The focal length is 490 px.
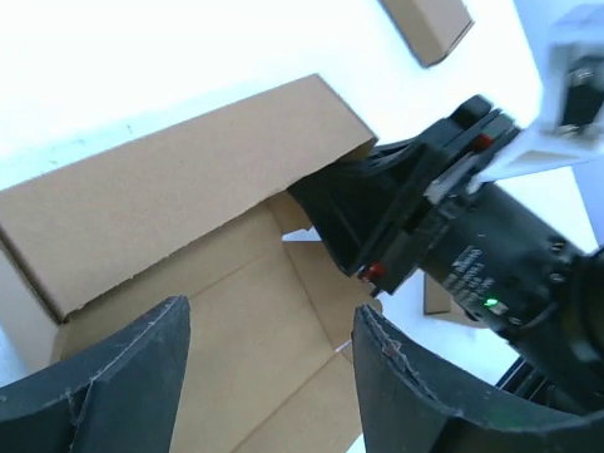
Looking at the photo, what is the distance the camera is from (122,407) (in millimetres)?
90

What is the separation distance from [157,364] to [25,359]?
14.2 cm

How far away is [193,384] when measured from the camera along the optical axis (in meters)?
0.271

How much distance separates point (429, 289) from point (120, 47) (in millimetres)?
301

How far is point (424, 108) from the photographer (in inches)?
18.90

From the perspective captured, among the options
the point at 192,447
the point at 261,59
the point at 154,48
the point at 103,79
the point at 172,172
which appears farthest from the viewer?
the point at 261,59

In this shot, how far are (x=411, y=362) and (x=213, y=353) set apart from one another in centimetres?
21.0

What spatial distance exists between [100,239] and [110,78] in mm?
160

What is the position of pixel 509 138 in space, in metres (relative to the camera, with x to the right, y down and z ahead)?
(0.092, -0.039, 0.224)

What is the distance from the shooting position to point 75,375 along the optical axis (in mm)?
84

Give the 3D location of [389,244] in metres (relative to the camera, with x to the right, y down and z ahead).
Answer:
(0.043, 0.009, 0.246)

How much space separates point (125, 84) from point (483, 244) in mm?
219

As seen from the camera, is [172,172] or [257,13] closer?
[172,172]

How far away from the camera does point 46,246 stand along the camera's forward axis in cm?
15.4

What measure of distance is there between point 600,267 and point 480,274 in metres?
0.048

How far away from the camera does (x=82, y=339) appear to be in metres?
0.247

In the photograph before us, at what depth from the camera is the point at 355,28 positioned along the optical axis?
439 millimetres

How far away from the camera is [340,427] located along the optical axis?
1.036 feet

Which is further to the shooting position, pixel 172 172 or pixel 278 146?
pixel 278 146

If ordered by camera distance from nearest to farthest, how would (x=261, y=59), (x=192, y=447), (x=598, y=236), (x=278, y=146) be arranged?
1. (x=278, y=146)
2. (x=192, y=447)
3. (x=261, y=59)
4. (x=598, y=236)

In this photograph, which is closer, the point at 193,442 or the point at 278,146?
the point at 278,146

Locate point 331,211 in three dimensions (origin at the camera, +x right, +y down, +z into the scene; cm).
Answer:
(1.6, -0.8, 27.2)

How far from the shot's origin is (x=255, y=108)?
23.2cm
